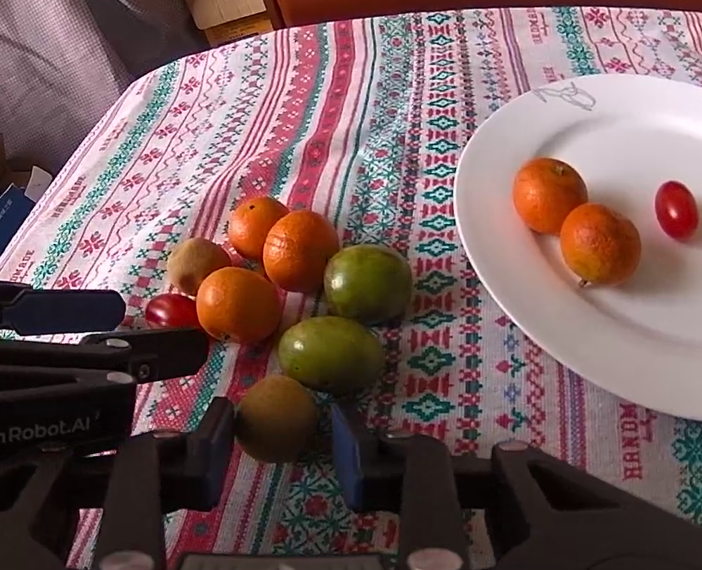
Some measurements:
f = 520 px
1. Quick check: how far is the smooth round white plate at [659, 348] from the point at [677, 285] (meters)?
Estimated: 0.035 m.
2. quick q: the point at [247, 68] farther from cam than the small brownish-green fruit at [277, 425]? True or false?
True.
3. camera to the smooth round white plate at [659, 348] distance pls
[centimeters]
The smooth round white plate at [659, 348] sits about 15.5 cm away.
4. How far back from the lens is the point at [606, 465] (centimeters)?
About 14.0 cm.
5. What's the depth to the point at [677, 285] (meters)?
The camera is 0.174 m from the point at [677, 285].
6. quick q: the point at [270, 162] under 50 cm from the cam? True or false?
True.
